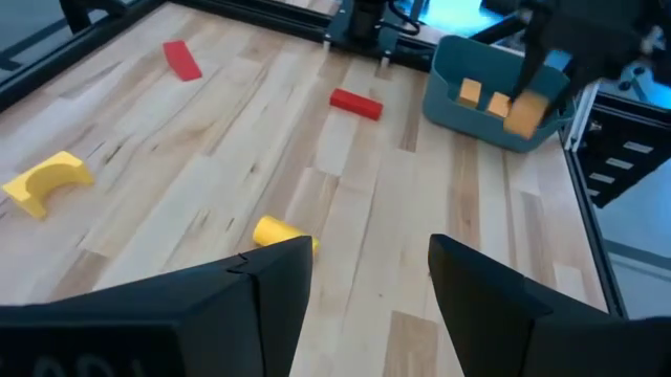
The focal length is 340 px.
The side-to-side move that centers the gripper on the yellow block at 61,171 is 11.5 inches to the left.
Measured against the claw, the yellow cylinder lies left.
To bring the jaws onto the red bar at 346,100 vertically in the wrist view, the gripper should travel 0.4 inches up.
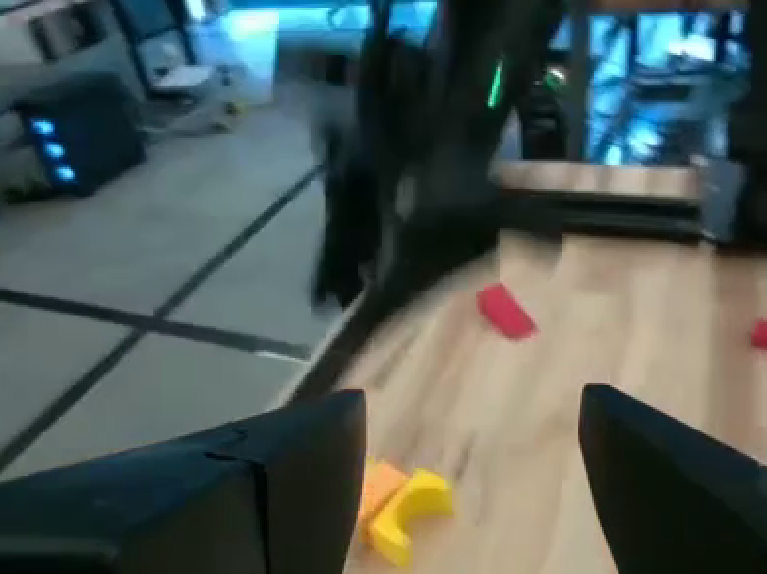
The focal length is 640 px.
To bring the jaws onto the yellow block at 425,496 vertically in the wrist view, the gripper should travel 9.3 inches down.
